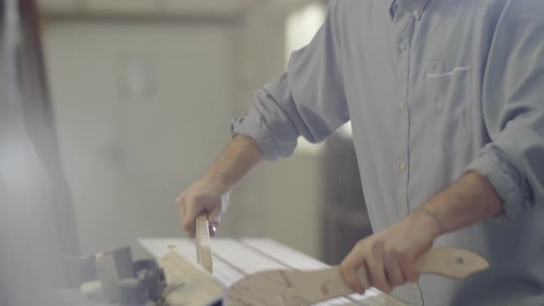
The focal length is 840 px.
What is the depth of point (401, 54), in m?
1.302
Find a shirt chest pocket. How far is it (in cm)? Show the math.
Position in the image: (450, 106)
Endpoints: (443, 62), (452, 153)
Apparent size = √((452 - 443)² + (153 - 62)²) = 91 px
True size ≈ 13.5 cm
Distance from the camera = focal length · true size / apparent size = 840 · 13.5 / 91 = 124.6 cm
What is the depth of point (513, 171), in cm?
104.1
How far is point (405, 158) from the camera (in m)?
1.299
